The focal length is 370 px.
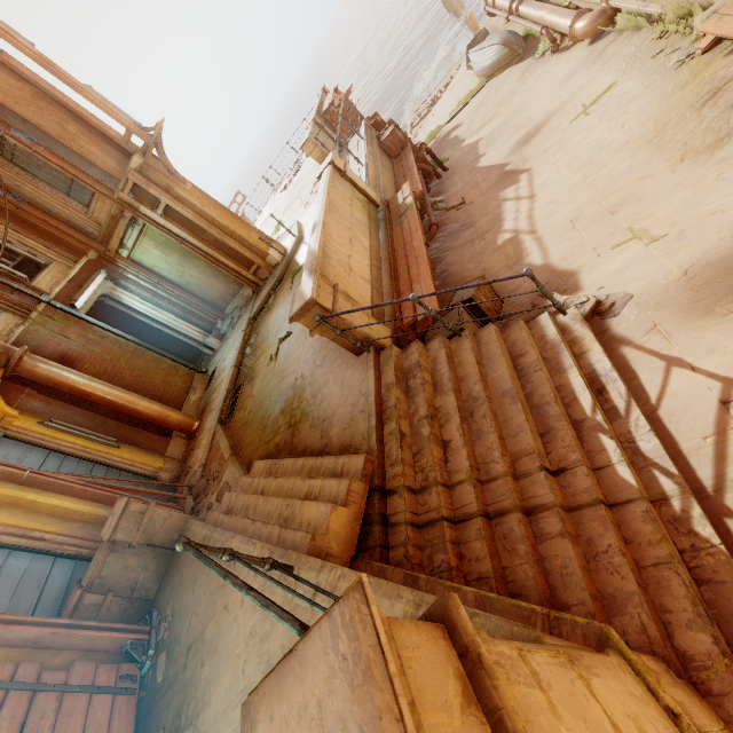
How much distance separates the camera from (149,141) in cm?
949

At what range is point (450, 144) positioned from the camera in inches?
600

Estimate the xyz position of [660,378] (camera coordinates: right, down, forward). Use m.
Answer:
(3.03, 0.12, 3.78)

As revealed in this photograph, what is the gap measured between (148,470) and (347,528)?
23.9 feet

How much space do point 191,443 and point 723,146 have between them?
38.3 feet

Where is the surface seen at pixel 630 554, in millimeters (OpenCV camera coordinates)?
(2188, 1561, 3037)

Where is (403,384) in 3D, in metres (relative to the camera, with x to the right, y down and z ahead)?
(0.49, 0.23, 4.85)

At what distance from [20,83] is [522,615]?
1373cm

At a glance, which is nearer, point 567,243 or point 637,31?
point 567,243

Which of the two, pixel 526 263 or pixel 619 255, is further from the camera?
pixel 526 263

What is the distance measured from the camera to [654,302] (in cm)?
425

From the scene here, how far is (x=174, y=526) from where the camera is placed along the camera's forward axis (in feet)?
18.6

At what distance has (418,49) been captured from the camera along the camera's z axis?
45719 mm

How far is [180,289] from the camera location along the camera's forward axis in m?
12.4

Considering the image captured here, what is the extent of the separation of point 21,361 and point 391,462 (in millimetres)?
8717

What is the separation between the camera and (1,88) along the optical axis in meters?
8.58

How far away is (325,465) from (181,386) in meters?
8.16

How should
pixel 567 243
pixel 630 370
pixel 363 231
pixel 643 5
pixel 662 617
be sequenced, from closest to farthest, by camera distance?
pixel 662 617 → pixel 630 370 → pixel 567 243 → pixel 363 231 → pixel 643 5

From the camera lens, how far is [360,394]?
4.95 m

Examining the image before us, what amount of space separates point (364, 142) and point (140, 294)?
8503 millimetres

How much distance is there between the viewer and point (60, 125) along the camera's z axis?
9.14 meters

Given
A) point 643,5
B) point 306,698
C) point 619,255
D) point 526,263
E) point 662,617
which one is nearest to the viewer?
point 306,698

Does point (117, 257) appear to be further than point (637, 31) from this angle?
Yes
